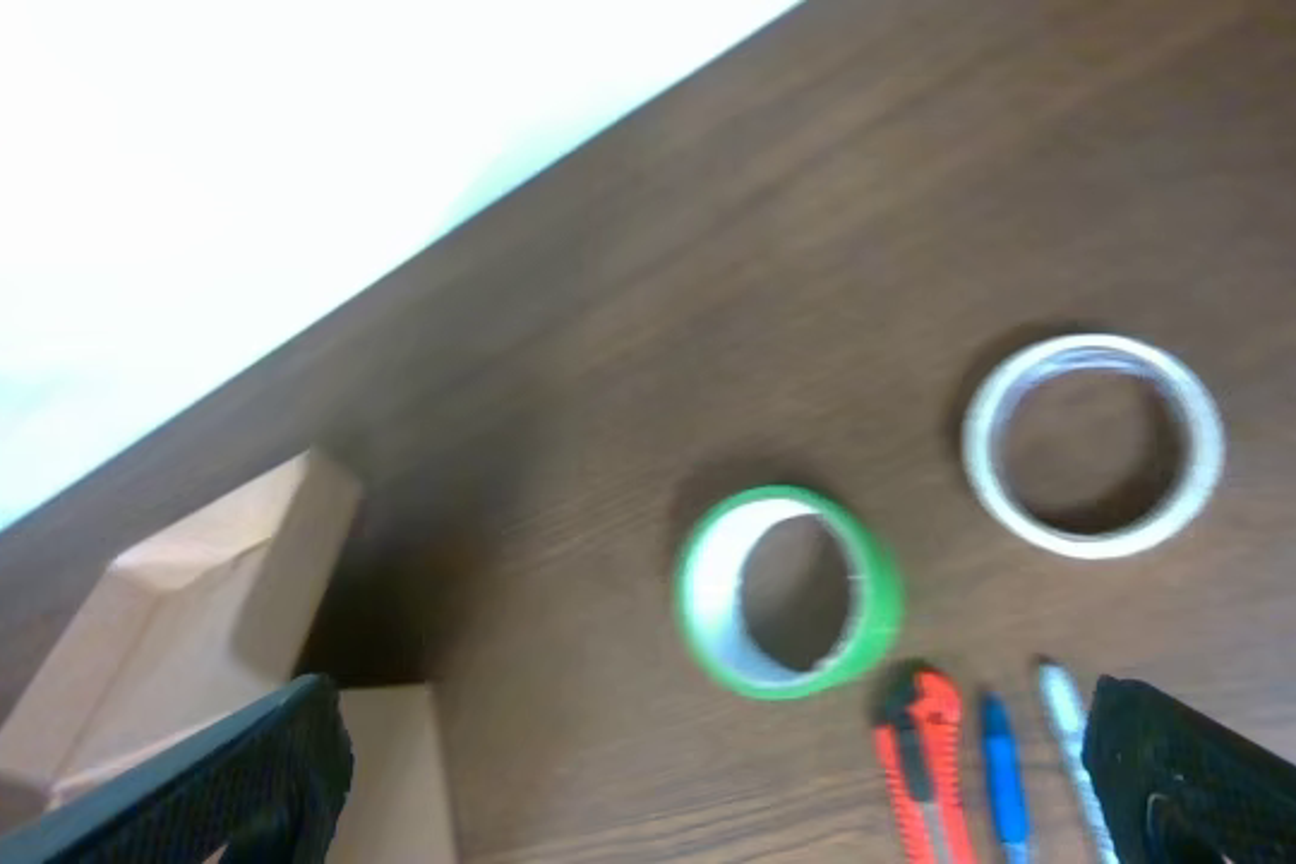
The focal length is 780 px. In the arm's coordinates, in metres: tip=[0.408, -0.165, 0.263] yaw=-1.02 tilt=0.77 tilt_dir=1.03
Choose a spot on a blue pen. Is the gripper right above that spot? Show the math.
Blue pen: pixel (1002, 764)
Spot straight below the gripper: (984, 646)
Gap right in the picture ≈ 0.006 m
Gap up in the picture ≈ -0.046 m
Picture right, in the arm's axes = (cos(yaw), sin(yaw)) = (cos(-1.02), sin(-1.02)) = (0.523, -0.852)
Picture up, in the arm's axes = (-sin(yaw), cos(yaw)) = (0.852, 0.523)
Move = gap right × picture right + gap up × picture up = 0.006 × (0.523, -0.852) + (-0.046) × (0.852, 0.523) = (-0.036, -0.029) m
Goal = tip + move = (0.408, -0.165) + (-0.036, -0.029) = (0.372, -0.194) m
Distance to move = √((-0.036)² + (-0.029)²) = 0.046 m
Lined up (within 0.02 m)? 0.046 ≥ 0.02, so no
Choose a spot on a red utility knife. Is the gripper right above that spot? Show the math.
Red utility knife: pixel (915, 735)
Spot straight below the gripper: (984, 646)
Gap right in the picture ≈ -0.029 m
Gap up in the picture ≈ -0.038 m
Picture right, in the arm's axes = (cos(yaw), sin(yaw)) = (cos(-1.02), sin(-1.02)) = (0.523, -0.852)
Picture up, in the arm's axes = (-sin(yaw), cos(yaw)) = (0.852, 0.523)
Move = gap right × picture right + gap up × picture up = -0.029 × (0.523, -0.852) + (-0.038) × (0.852, 0.523) = (-0.048, 0.005) m
Goal = tip + move = (0.408, -0.165) + (-0.048, 0.005) = (0.360, -0.160) m
Distance to move = √((-0.048)² + 0.005²) = 0.048 m
Lined up (within 0.02 m)? 0.048 ≥ 0.02, so no
